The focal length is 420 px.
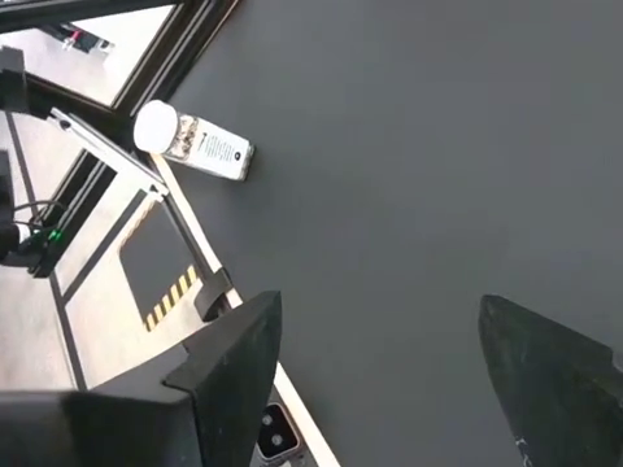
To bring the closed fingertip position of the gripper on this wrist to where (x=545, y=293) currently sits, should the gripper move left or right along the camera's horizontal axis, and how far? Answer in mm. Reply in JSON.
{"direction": "right", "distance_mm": 137}

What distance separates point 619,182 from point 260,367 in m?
0.272

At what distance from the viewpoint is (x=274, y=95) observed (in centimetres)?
44.4

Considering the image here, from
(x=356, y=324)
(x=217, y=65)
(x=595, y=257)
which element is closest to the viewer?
(x=595, y=257)

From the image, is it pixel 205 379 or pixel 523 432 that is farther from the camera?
pixel 523 432

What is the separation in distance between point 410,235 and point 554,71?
15.6 cm

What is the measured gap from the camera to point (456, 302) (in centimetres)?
30.3

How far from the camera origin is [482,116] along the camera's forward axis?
1.023ft

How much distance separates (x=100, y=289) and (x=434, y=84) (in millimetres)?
2134

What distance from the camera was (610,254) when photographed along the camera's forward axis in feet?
0.820

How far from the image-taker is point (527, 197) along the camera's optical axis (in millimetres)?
284

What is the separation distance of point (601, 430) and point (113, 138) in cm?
59.3

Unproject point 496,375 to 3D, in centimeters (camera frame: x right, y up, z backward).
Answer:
(4.3, -3.3, -9.3)

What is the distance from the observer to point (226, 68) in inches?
19.51

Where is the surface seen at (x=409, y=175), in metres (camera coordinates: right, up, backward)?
(0.081, 0.047, -0.340)

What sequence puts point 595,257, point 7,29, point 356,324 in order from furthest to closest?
point 7,29, point 356,324, point 595,257

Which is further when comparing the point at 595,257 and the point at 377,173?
the point at 377,173

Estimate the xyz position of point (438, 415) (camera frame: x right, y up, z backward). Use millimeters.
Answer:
(92, -133, -298)

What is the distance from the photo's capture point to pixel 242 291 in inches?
16.90

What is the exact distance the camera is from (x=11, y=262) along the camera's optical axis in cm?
62.3

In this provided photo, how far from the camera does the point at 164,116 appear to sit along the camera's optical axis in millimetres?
376

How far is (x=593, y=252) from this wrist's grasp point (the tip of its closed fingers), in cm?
22.0

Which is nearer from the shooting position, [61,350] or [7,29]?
[7,29]

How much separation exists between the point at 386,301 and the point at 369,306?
1.6 cm

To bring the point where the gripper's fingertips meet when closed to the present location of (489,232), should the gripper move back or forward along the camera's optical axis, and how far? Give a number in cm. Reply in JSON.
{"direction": "forward", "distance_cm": 18.8}

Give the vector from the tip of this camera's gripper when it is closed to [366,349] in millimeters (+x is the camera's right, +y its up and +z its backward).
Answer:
(26, -75, -232)

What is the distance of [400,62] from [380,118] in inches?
2.01
